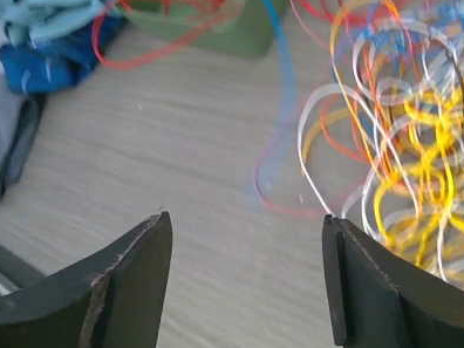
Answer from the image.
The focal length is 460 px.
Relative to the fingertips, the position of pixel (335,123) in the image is higher.
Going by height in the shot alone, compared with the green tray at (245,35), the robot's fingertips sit lower.
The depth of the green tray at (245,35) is 42 cm.
